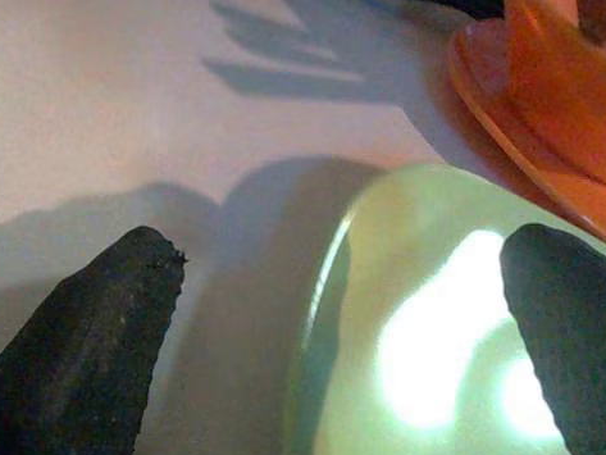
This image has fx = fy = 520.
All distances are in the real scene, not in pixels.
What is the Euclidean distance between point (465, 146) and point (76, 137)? 16.1 centimetres
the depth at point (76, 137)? 13.9 centimetres
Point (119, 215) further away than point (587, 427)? yes
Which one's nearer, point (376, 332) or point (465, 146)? point (376, 332)
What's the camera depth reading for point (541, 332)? 9.0 centimetres
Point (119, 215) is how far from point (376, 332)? 7.1 centimetres
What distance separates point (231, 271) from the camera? 13.3 centimetres
